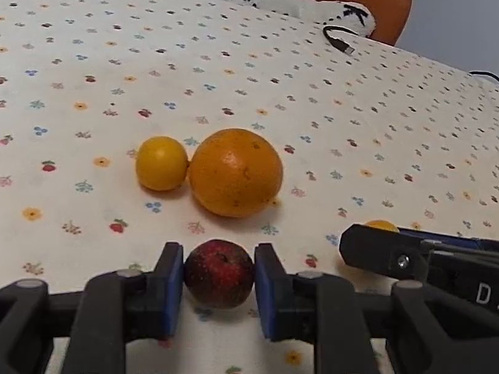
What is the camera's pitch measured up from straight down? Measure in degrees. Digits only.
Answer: 52
